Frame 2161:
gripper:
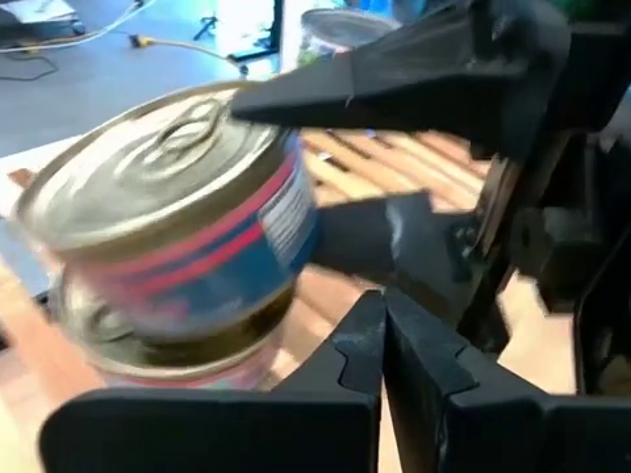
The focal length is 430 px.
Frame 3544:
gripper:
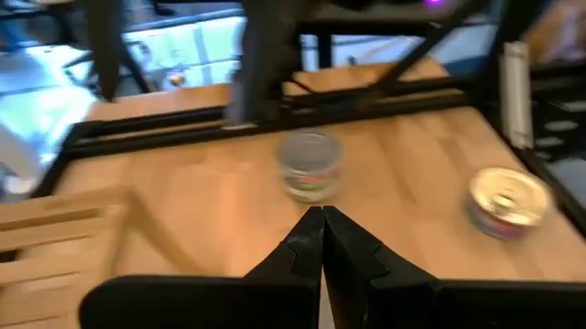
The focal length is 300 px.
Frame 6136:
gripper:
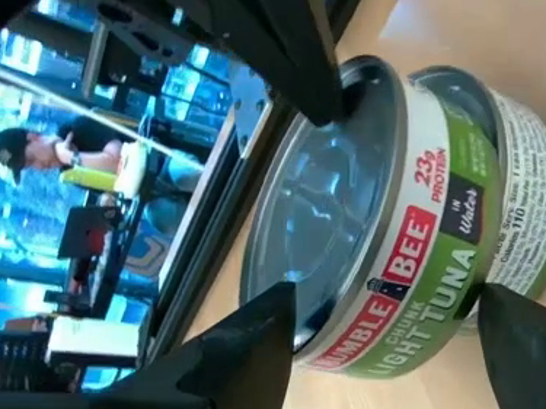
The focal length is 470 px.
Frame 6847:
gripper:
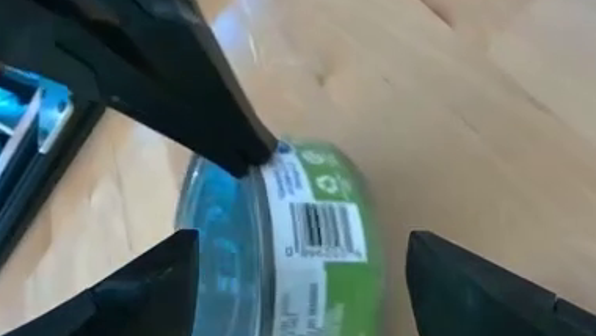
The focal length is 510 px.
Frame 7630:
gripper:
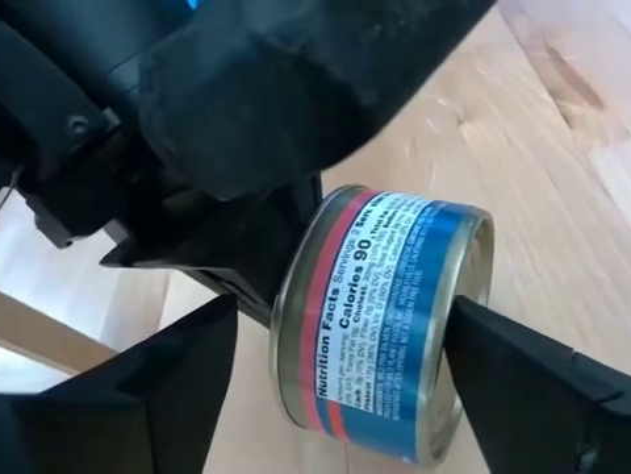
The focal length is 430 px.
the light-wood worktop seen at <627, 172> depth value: 6.9 inches
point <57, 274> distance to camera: 12.4 inches
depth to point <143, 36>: 3.0 inches
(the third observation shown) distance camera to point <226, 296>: 14.5 inches
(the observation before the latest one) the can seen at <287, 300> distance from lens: 4.2 inches
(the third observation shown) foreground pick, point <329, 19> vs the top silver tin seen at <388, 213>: the top silver tin seen at <388, 213>
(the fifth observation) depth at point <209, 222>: 3.9 inches
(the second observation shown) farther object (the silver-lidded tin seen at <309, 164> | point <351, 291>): the silver-lidded tin seen at <309, 164>
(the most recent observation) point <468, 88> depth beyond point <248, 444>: 2.6 inches
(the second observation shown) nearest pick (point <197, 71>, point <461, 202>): point <461, 202>
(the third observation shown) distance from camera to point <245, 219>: 15.1 inches
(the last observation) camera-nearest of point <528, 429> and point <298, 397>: point <528, 429>
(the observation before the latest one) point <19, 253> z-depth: 15.4 inches
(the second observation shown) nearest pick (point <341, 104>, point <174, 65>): point <341, 104>
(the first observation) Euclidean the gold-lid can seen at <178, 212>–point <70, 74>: 111.7 inches
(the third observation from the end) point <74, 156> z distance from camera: 102.9 inches
